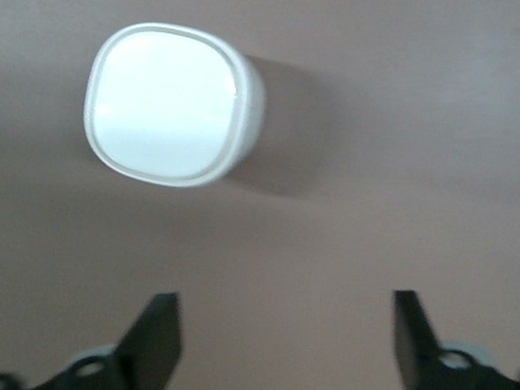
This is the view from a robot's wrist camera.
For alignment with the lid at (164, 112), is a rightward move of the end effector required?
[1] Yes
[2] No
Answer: 2
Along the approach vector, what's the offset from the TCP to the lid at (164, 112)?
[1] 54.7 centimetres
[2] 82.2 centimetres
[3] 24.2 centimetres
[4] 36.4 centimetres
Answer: 3
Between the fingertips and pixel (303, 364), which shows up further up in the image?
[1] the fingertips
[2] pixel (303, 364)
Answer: 1
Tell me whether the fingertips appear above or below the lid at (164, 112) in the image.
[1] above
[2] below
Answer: 2
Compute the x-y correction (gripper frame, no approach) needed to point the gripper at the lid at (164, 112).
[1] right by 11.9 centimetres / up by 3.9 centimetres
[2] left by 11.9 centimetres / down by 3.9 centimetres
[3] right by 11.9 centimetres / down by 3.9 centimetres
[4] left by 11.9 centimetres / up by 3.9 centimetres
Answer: 4
